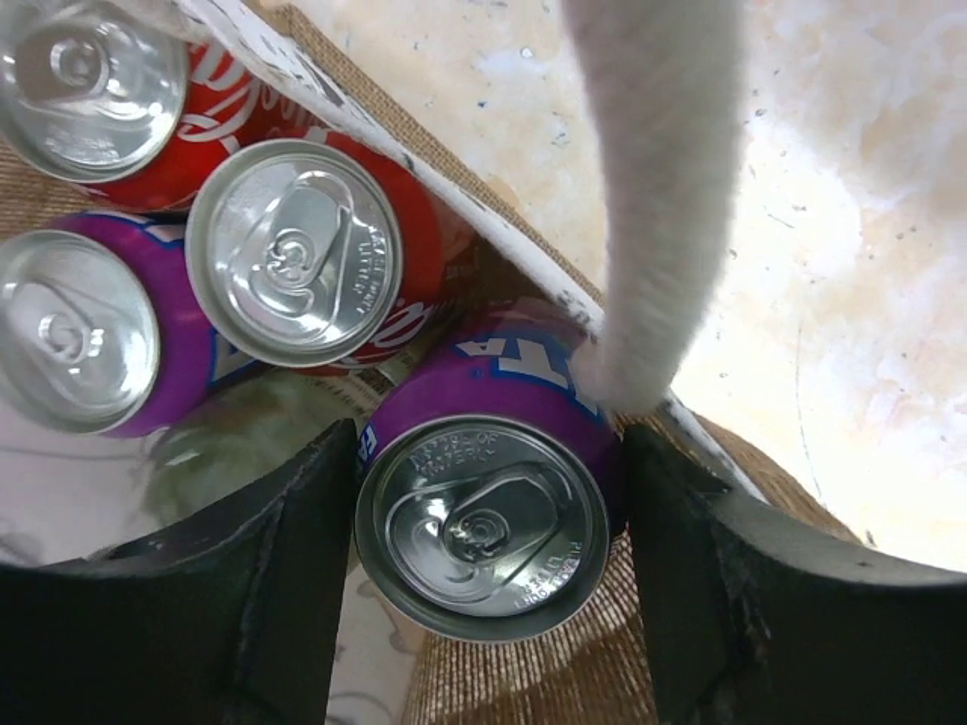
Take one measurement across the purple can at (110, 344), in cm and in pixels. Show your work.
Physical span ≈ 5.9 cm
Edge pixels: (49, 224), (154, 430)
Apparent span = sqrt((154 - 49)^2 + (430 - 224)^2) = 231 px
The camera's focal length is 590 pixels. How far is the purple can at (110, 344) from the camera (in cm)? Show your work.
Distance from the camera = focal length * physical span / apparent span = 590 * 5.9 / 231 = 15.1 cm
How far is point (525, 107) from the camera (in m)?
0.24
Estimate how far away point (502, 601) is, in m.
0.12
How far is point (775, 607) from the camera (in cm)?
6.5
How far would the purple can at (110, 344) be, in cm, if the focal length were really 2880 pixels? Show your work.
Distance from the camera = focal length * physical span / apparent span = 2880 * 5.9 / 231 = 73.6 cm
